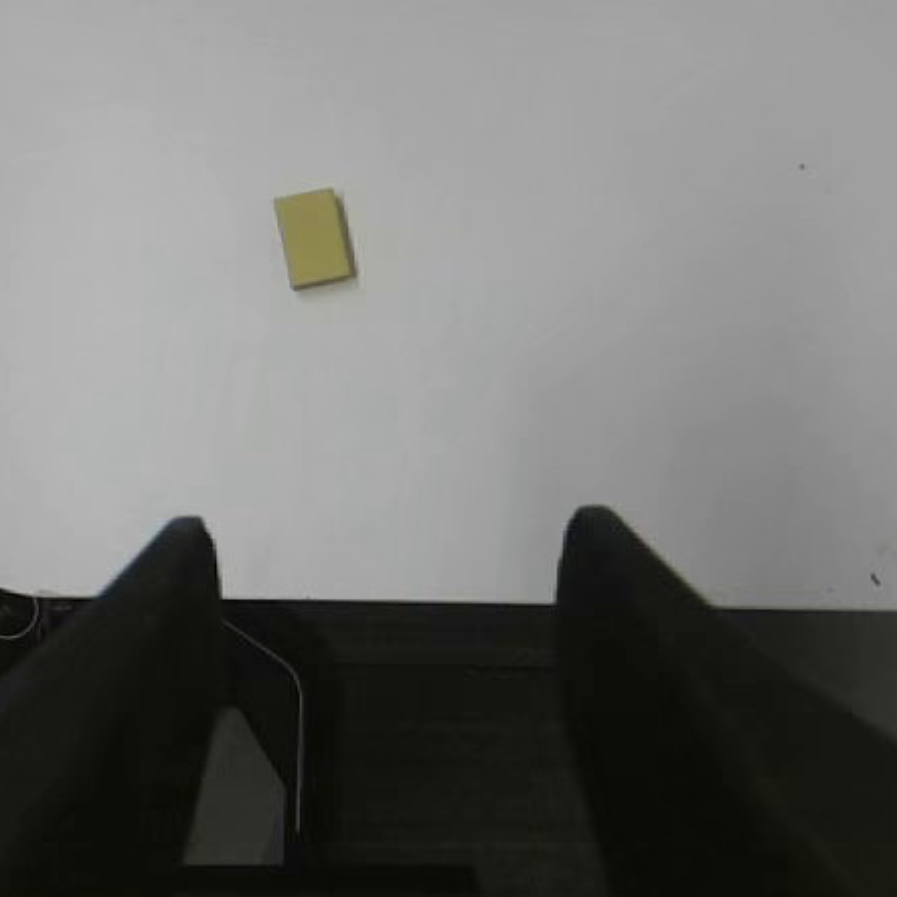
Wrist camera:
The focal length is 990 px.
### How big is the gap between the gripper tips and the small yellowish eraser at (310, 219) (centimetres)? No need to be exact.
23 centimetres

